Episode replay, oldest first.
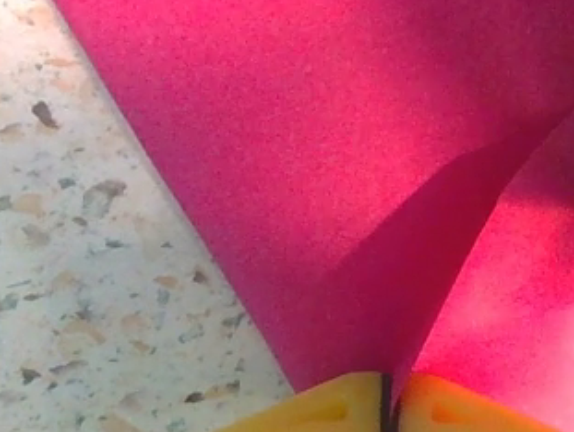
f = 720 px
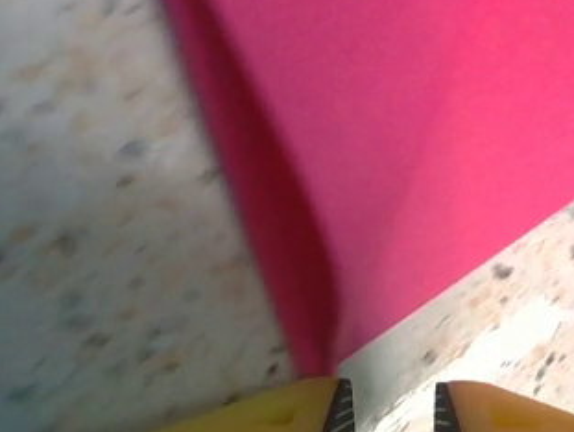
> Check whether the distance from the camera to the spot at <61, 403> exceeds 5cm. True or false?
True
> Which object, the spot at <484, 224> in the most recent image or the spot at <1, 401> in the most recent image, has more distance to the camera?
The spot at <484, 224> in the most recent image
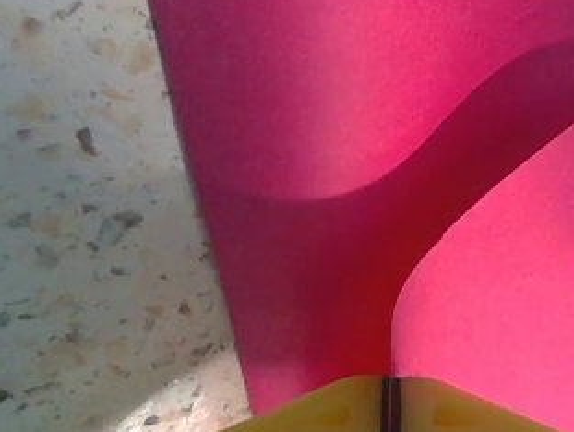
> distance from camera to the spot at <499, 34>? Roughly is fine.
12cm
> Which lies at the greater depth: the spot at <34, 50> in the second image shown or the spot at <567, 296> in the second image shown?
The spot at <567, 296> in the second image shown
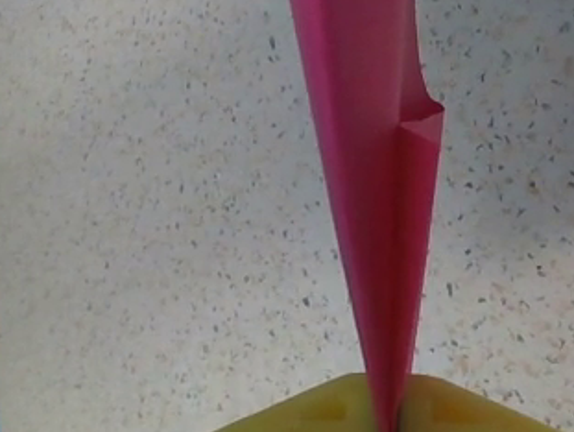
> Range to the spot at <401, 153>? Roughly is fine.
7cm
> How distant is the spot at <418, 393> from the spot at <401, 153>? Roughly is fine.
3cm
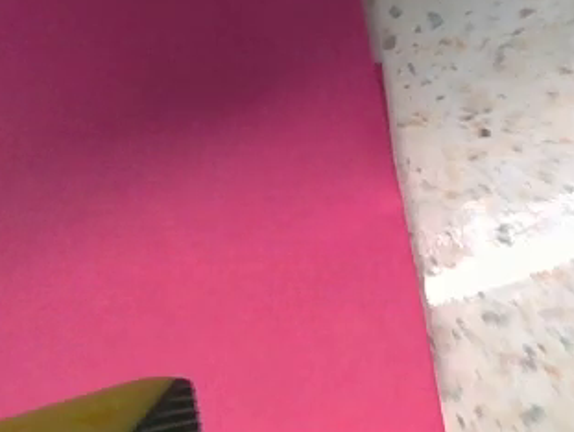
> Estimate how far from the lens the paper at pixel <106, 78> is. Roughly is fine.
15cm
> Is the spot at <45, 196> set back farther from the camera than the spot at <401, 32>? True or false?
True
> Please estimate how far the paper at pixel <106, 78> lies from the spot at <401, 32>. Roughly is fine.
6cm
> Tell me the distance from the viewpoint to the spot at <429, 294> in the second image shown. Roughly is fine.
10cm
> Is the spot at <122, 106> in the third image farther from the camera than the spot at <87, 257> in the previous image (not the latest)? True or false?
False
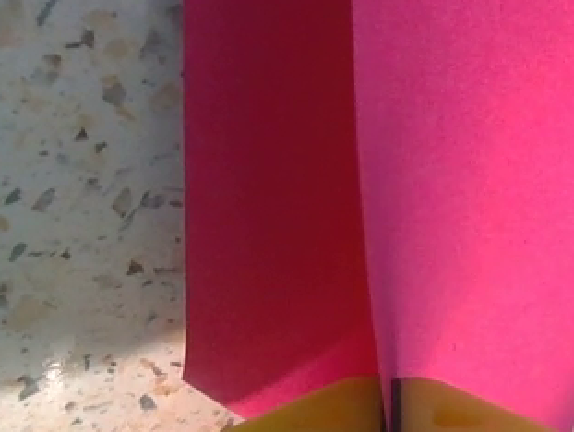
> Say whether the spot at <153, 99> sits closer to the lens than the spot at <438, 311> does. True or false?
True
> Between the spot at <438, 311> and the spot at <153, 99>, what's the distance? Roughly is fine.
6cm
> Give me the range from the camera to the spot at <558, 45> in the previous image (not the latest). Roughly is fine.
13cm
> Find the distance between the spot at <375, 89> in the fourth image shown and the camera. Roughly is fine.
7cm
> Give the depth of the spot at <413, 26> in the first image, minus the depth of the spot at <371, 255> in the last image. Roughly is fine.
-2cm
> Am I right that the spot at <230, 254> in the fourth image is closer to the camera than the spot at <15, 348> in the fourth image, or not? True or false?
True
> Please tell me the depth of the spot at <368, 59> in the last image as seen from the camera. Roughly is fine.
10cm
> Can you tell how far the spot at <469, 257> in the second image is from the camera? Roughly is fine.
10cm
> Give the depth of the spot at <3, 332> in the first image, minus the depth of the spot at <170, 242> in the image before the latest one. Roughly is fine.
-7cm
